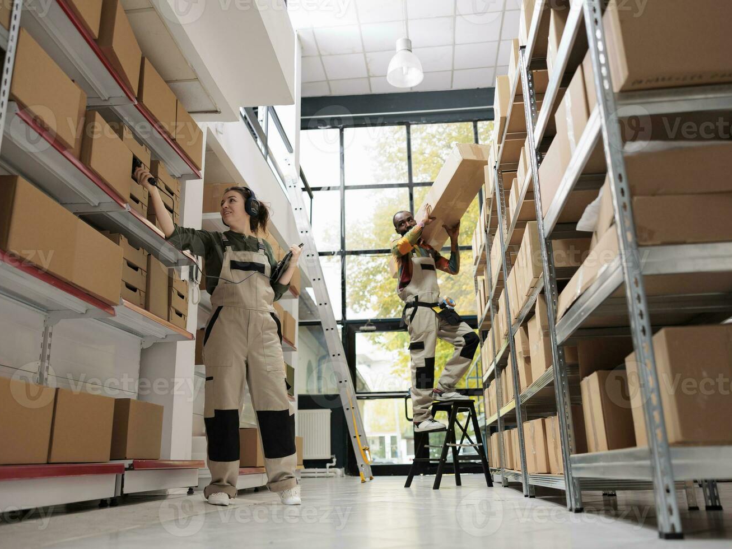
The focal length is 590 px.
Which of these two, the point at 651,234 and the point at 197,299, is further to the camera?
the point at 197,299

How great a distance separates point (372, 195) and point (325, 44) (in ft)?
6.64

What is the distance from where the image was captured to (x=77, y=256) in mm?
2022

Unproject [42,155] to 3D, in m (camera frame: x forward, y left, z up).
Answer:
(2.03, 1.11, 0.41)

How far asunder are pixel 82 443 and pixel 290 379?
10.5ft

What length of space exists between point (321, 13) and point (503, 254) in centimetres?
470

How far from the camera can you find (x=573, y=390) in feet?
9.64

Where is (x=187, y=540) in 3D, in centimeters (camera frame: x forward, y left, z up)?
(142, 43, -64)

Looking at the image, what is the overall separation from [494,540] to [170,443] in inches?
91.8

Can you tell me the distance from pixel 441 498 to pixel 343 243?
537 centimetres

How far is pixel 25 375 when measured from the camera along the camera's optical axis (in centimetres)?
229

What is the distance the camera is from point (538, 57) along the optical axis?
2564mm

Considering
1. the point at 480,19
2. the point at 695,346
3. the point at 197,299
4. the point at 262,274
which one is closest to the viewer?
the point at 695,346

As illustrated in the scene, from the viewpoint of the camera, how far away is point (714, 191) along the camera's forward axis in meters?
1.36

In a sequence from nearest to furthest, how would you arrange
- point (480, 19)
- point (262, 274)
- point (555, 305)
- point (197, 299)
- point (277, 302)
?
point (555, 305)
point (262, 274)
point (197, 299)
point (277, 302)
point (480, 19)

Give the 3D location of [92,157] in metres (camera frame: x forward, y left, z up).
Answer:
(2.16, 1.00, 0.43)

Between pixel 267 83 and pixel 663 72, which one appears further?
pixel 267 83

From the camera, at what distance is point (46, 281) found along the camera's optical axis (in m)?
1.92

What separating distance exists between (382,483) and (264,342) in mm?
2473

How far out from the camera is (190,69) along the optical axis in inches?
122

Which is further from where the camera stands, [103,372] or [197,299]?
[197,299]

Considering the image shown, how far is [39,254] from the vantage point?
1814 mm

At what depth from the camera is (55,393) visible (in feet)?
6.33
